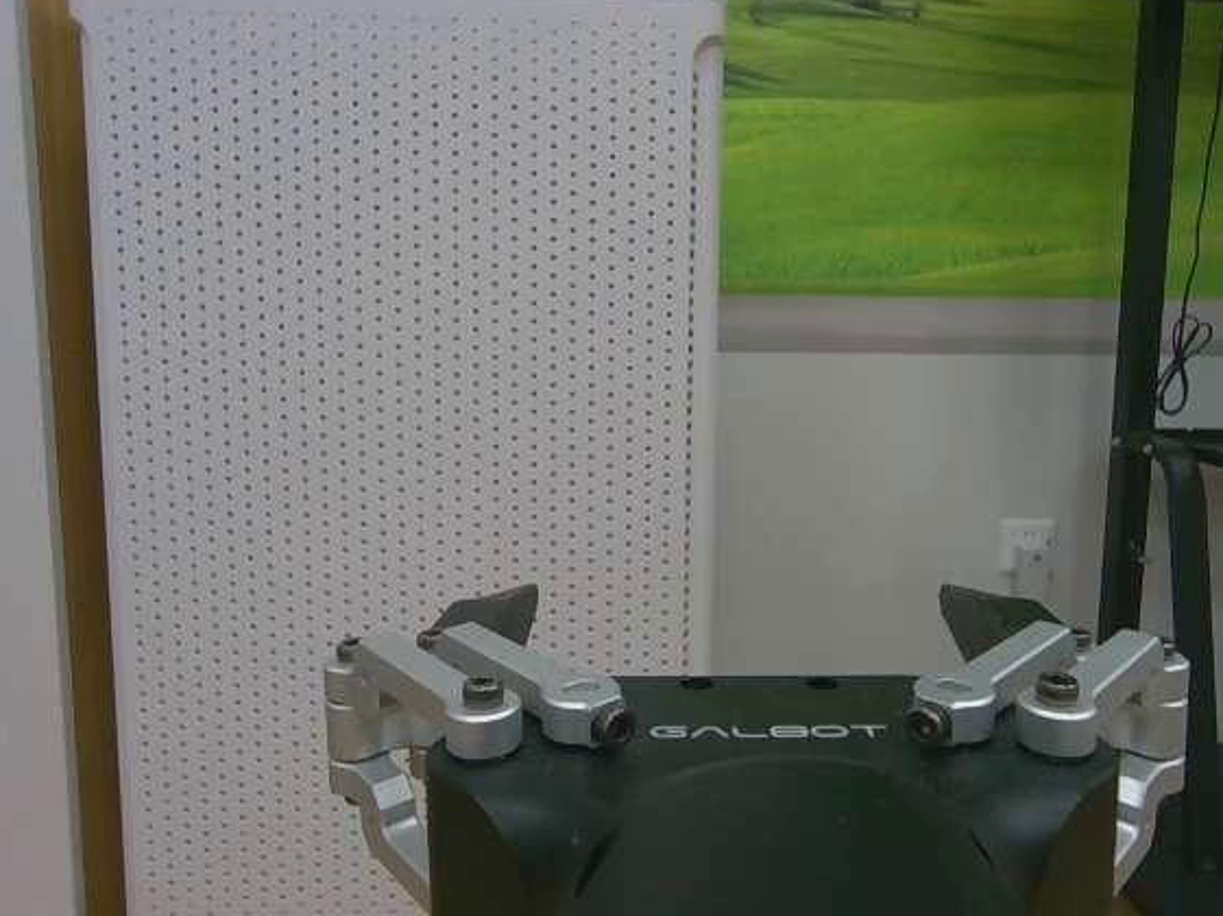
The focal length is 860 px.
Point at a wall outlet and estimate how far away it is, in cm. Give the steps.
Location: (1025, 539)
Edges: (999, 560), (1054, 560)
Apparent size = 1054 − 999 = 55 px
True size ≈ 7.9 cm
Depth = focal length × true size ÷ apparent size = 860 × 7.9 ÷ 55 = 123.5 cm
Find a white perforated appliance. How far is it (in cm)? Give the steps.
Location: (404, 175)
Edges: (103, 423), (709, 423)
Apparent size = 709 − 103 = 606 px
True size ≈ 53.7 cm
Depth = focal length × true size ÷ apparent size = 860 × 53.7 ÷ 606 = 76.2 cm
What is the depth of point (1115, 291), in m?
1.292
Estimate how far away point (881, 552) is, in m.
1.329
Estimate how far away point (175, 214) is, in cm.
73.6
